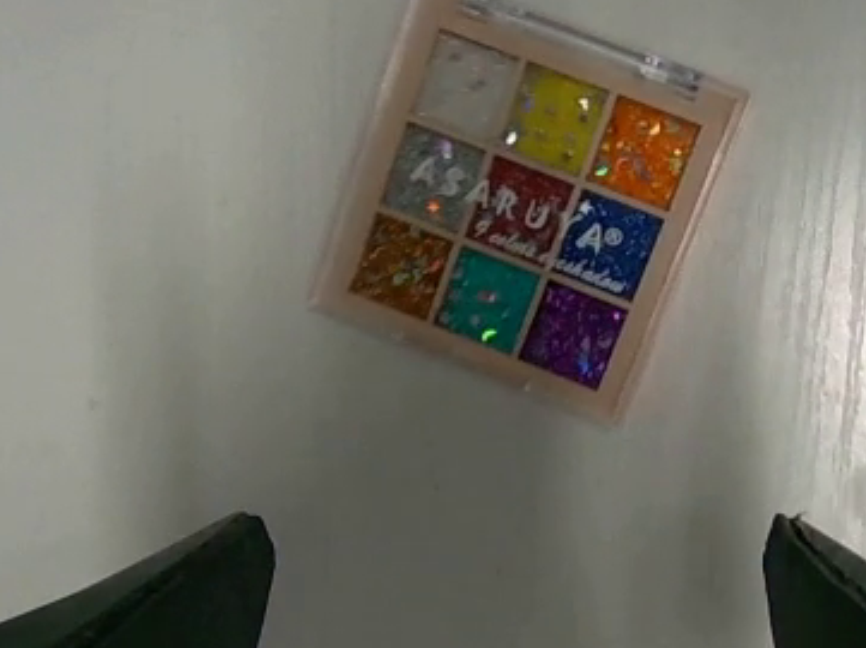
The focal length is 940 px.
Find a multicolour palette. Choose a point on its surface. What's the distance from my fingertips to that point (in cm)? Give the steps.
Where the fingertips would meet: at (514, 539), depth ≈ 14.9 cm
Multicolour palette: at (531, 198), depth ≈ 19.2 cm
Ahead = object depth − fingertip depth = 19.2 − 14.9 = 4.3 cm
Right of the fingertips ≈ 0.2 cm
Down from the fingertips ≈ -6.5 cm
Total distance = √(ahead² + right² + down²) = √(4.3² + 0.2² + (-6.5)²) = 7.8 cm
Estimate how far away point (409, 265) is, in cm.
19.8
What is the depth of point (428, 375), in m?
0.20
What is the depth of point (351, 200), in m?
0.20
